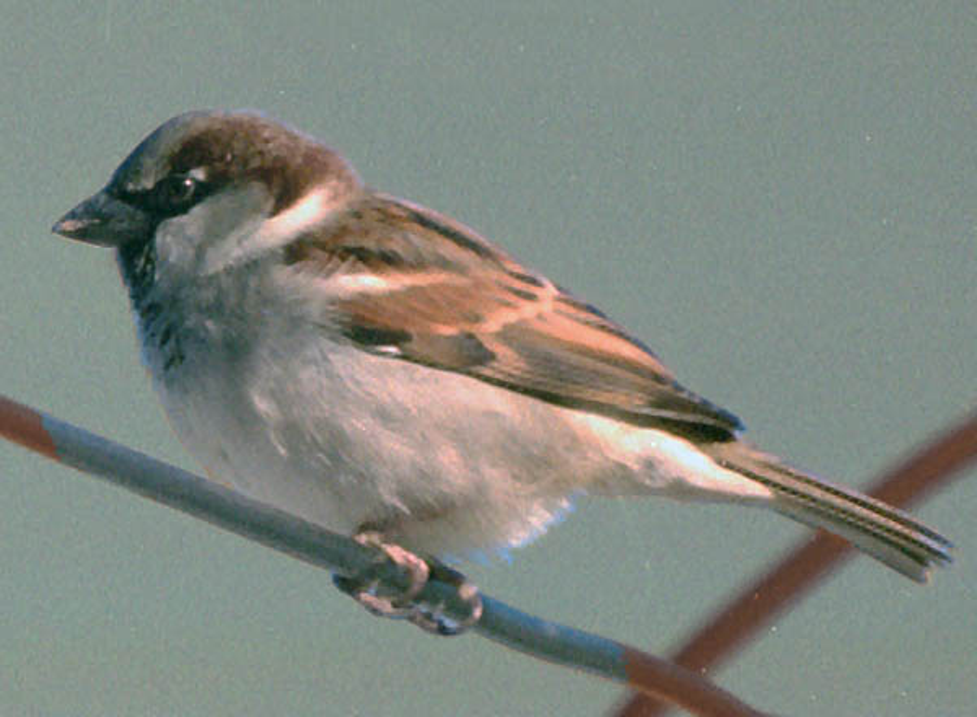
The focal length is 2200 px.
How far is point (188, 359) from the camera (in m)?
0.344
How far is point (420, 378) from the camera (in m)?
0.348
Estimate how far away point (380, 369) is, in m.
0.346
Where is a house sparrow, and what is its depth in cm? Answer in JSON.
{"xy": [406, 359], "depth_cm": 35.0}
